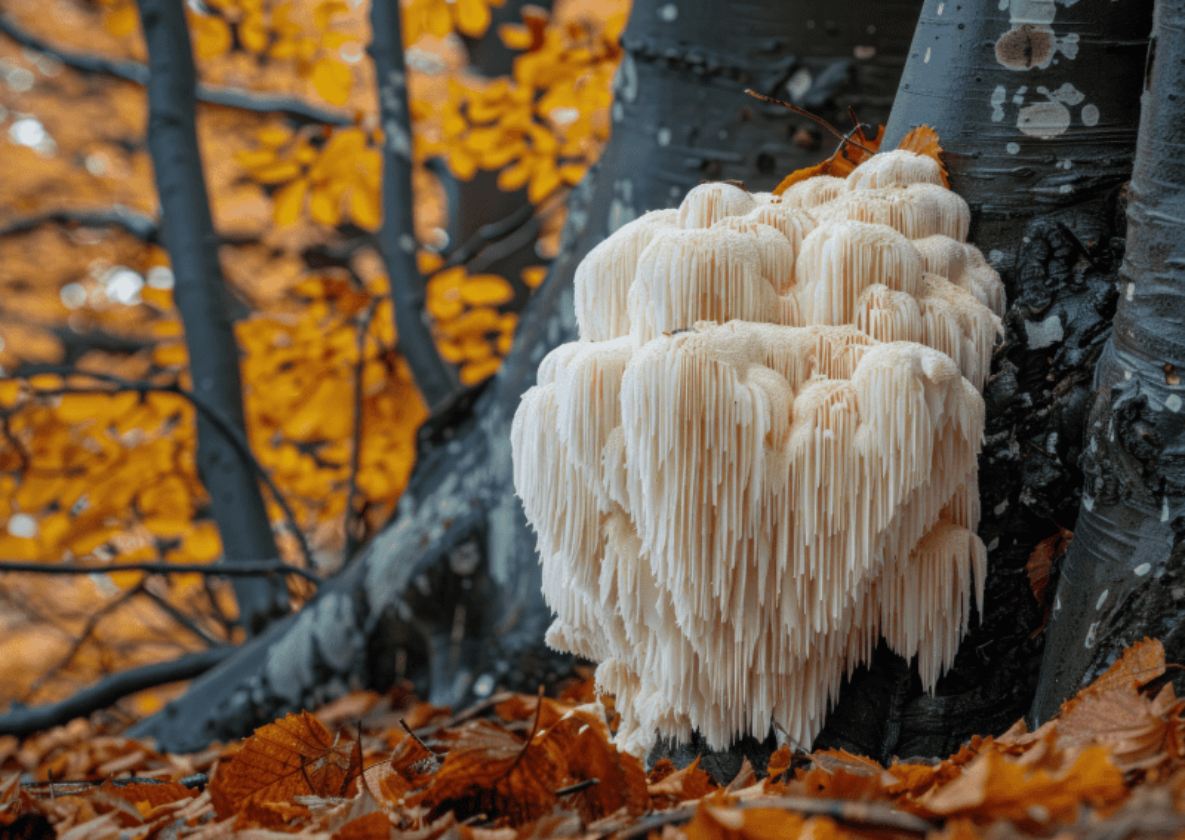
Which has the larger depth value, the leaf on mushroom near (836, 162) or the lion's mane mushroom near (762, 454)?
A. the lion's mane mushroom
B. the leaf on mushroom
=> B
What's the actual width across the lion's mane mushroom near (762, 454)?
A. 11 inches
B. 6 inches
C. 37 inches
D. 20 inches
=> A
What's the z-distance of the fallen leaf near (285, 766) from the camera?
A. 18 inches
B. 10 inches
=> A
